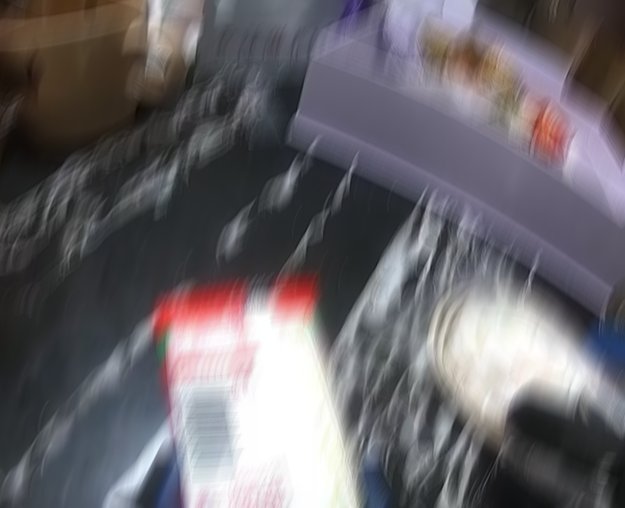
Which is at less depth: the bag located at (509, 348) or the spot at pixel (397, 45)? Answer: the bag located at (509, 348)
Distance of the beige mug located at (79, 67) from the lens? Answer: 17.2 cm
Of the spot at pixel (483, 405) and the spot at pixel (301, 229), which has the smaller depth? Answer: the spot at pixel (483, 405)
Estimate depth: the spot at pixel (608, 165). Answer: 29.1 cm
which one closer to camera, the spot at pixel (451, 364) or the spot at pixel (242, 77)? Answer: the spot at pixel (451, 364)
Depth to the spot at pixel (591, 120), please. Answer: 34.3 cm
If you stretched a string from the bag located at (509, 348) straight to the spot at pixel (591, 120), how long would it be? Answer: 32.4 cm
